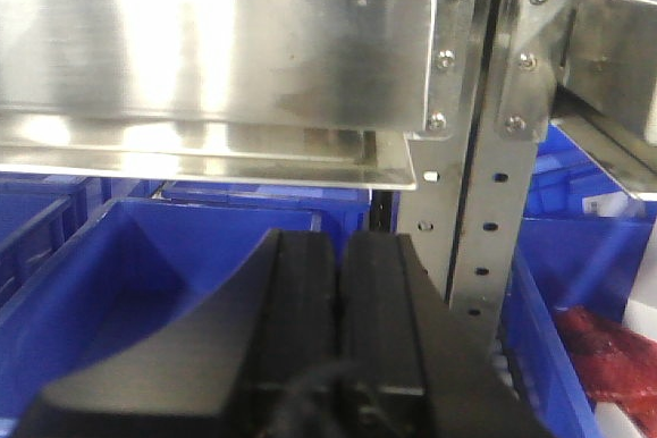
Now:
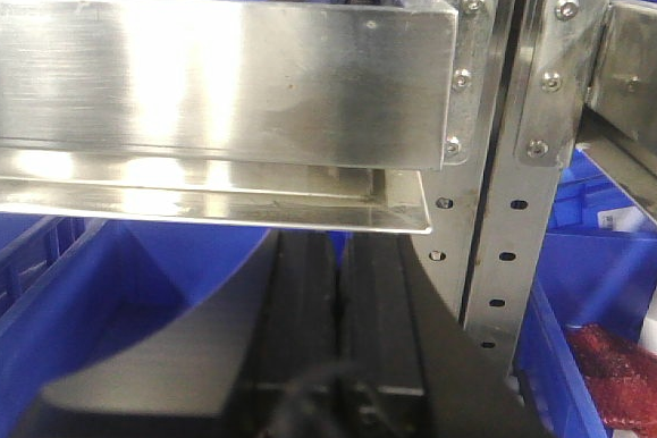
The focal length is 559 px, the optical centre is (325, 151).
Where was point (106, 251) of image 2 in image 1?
[110, 239]
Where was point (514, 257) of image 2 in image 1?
[497, 227]
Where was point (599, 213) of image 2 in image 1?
[584, 199]
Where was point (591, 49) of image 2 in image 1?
[563, 31]
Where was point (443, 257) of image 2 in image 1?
[430, 227]
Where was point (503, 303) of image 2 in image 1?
[487, 272]
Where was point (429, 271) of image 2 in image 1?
[418, 242]
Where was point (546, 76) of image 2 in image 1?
[522, 57]
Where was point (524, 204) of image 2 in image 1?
[505, 177]
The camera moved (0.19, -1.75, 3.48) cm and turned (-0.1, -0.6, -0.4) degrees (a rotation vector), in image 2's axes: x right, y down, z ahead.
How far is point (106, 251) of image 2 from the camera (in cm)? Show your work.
Match in image 1: (110, 239)
Lens distortion: small
With the camera's turn undone = (110, 239) rotated by (0.1, 0.6, 0.4) degrees = (116, 236)
Parallax in y = 236 − 251 = -15 px
Pixels from centre = 236 − 151 = 85 px
Depth = (focal length × move down − pixels from centre × move ahead) / parallax = (559 × (-1.75) − 85 × 3.48) / (-15) = (-978.25 − 295.8) / (-15) = -1274.05 / (-15) = 84.9 cm
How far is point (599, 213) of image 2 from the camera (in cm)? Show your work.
Match in image 1: (584, 199)
Lens distortion: small
With the camera's turn undone = (584, 199) rotated by (0.1, 0.6, 0.4) degrees = (591, 200)
Parallax in y = 200 − 213 = -13 px
Pixels from centre = 200 − 151 = 49 px
Depth = (focal length × move down − pixels from centre × move ahead) / parallax = (559 × (-1.75) − 49 × 3.48) / (-13) = (-978.25 − 170.52) / (-13) = -1148.77 / (-13) = 88.4 cm
